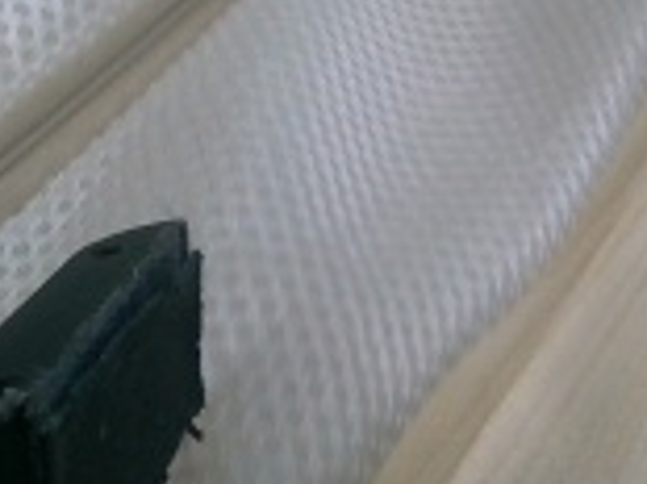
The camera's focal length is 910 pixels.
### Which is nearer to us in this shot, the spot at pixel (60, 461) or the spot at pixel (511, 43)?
spot at pixel (60, 461)

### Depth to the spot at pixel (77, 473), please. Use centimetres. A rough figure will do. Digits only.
7

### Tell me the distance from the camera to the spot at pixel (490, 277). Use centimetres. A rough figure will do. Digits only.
16

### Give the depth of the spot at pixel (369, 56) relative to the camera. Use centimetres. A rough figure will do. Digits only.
19

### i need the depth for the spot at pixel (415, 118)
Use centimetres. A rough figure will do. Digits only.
18

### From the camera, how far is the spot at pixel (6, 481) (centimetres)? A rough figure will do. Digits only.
7

